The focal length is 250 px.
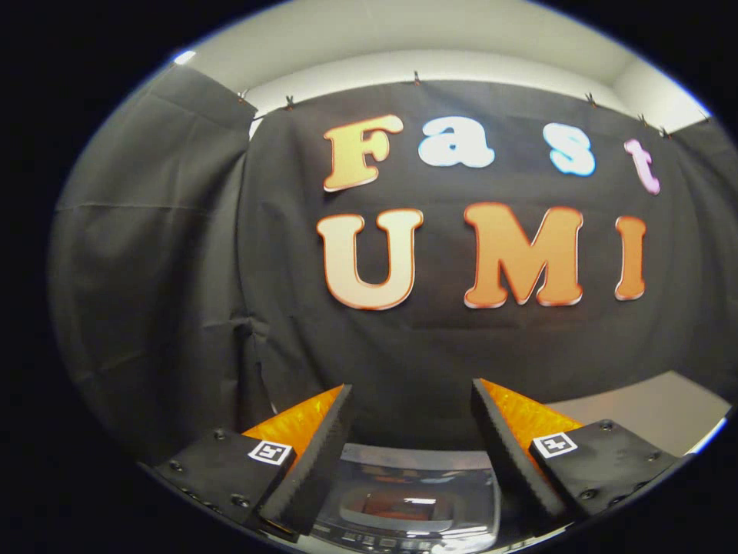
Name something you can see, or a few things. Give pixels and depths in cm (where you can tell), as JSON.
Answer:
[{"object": "washing machine", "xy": [411, 500]}, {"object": "black cloth wall", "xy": [411, 346], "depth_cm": 54.4}]

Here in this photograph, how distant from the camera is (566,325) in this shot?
425mm

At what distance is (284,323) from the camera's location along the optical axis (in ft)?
2.177

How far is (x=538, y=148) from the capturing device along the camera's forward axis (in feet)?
1.370

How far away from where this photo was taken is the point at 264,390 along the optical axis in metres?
0.703

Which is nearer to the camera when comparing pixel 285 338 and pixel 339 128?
pixel 339 128

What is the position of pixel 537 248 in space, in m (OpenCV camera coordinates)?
(0.345, -0.072, 0.435)

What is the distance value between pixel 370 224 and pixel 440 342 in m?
0.337

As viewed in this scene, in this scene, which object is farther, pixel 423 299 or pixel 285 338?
pixel 285 338

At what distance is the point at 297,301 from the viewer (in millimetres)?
639

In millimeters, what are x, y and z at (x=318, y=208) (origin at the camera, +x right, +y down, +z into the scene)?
(-127, -189, 589)

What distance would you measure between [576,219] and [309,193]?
633 mm

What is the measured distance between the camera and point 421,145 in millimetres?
501

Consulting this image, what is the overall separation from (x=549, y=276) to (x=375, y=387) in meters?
0.512

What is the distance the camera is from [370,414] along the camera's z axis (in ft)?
1.956

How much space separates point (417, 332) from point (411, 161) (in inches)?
17.30

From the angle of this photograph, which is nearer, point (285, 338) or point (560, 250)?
point (560, 250)

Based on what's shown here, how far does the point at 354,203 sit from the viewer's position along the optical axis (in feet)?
1.823
